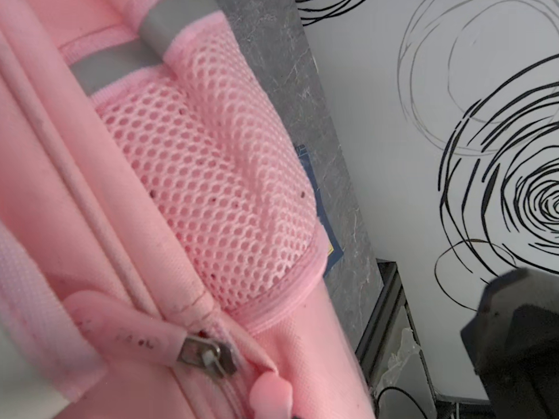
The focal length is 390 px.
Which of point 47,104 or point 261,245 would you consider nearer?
point 47,104

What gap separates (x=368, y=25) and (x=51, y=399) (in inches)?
20.99

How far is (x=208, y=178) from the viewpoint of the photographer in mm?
109

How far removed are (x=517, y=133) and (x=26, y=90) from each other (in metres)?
0.536

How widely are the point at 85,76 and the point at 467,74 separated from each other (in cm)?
49.6

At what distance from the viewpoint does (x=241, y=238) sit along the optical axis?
0.361 ft

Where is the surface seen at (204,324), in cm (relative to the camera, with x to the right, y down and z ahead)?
(-2.0, 2.9, 10.4)

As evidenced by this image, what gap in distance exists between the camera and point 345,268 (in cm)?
49.2

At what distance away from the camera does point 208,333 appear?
105 mm

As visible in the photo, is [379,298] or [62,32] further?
[379,298]

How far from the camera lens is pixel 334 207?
49.4 cm

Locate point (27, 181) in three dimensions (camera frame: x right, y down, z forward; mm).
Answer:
(-59, -6, 90)

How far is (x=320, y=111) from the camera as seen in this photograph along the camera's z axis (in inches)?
19.68

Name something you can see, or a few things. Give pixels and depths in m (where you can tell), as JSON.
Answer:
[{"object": "mesh side pocket", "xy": [221, 178]}, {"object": "metal slider", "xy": [204, 353], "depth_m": 0.100}]

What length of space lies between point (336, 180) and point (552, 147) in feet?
0.860

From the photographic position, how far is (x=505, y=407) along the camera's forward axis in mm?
183

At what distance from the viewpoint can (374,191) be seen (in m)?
0.603
